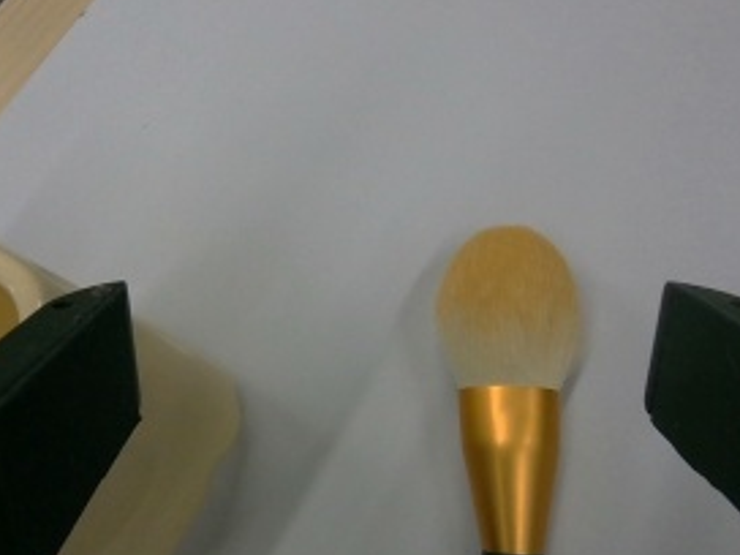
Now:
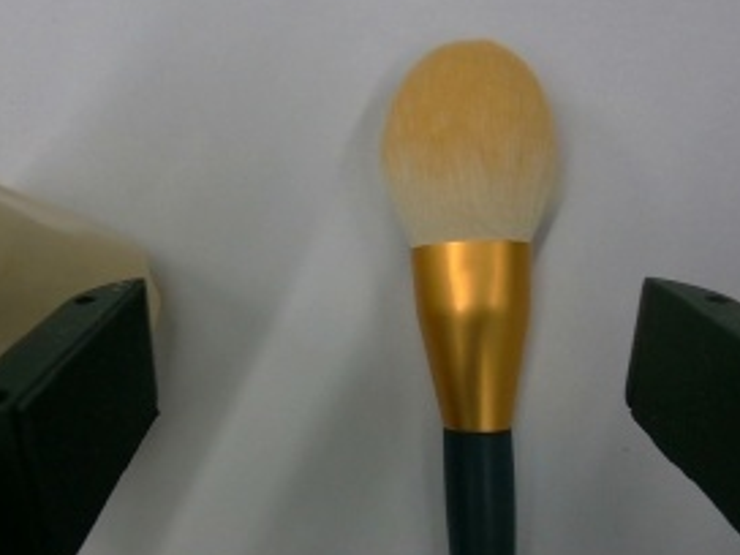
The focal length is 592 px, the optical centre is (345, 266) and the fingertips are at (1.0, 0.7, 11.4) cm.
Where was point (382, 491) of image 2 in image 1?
out of view
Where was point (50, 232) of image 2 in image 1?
[175, 353]
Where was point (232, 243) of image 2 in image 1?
[304, 374]
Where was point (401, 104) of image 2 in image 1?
[454, 272]
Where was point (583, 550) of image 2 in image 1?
out of view
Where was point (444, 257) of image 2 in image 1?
[487, 397]
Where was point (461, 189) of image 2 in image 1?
[502, 342]
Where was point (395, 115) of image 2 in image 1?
[449, 280]
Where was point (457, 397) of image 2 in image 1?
[495, 522]
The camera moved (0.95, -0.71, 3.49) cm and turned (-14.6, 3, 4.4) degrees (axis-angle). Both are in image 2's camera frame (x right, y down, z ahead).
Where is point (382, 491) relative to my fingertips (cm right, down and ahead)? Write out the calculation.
Same point in image 1: out of view, so can't triangulate
Depth ~ 16.0 cm
Right of the camera = (x - centre x) * depth / focal length = (382 - 345) * 16.0 / 592 = 1.0 cm
Down from the camera = (y - centre y) * depth / focal length = (491 - 266) * 16.0 / 592 = 6.1 cm
Offset = (right, down, depth) - fingertips = (1.0, 6.1, 16.0) - (1.0, 0.7, 11.4) = (0.0, 5.4, 4.6) cm
If I closed now, would that point be between the fingertips? no
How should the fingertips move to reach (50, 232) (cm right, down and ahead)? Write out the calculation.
Same point in image 1: (175, 353)
Lens distortion: small
With the camera's turn undone = (175, 353) rotated by (14.6, -3, -4.4) degrees = (144, 216)
Disparity in x = 144 - 50 = 94 px
Pixels from centre = 144 - 345 = -201 px
Depth = (focal length * move right - pixels from centre * move ahead) / disparity = (592 * 0.95 - (-201) * 3.49) / 94 = (562.4 - (-701.49)) / 94 = 1263.89 / 94 = 13.4 cm
Right of the camera = (x - centre x) * depth / focal length = (50 - 345) * 13.4 / 592 = -6.7 cm
Down from the camera = (y - centre y) * depth / focal length = (232 - 266) * 13.4 / 592 = -0.8 cm
Offset = (right, down, depth) - fingertips = (-6.7, -0.8, 13.4) - (1.0, 0.7, 11.4) = (-7.7, -1.5, 2.0) cm
If I closed now, would that point be between the fingertips? no
